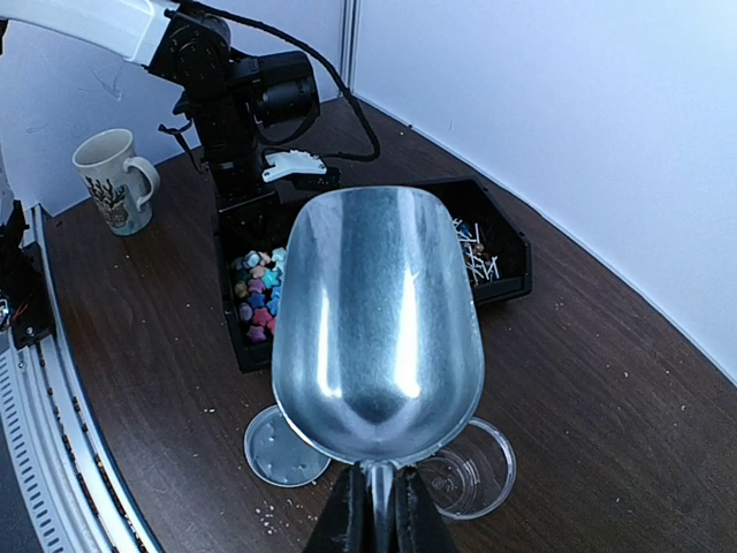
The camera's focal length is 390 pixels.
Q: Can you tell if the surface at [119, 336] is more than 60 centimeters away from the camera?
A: no
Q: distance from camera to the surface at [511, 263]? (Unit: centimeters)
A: 48.1 centimeters.
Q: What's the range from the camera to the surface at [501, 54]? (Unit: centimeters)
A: Roughly 55.4 centimeters.
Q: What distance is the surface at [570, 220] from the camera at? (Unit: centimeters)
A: About 60.8 centimeters.
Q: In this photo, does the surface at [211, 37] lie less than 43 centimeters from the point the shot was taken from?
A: yes
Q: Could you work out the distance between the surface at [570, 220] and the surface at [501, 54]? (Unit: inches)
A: I get 12.0 inches.
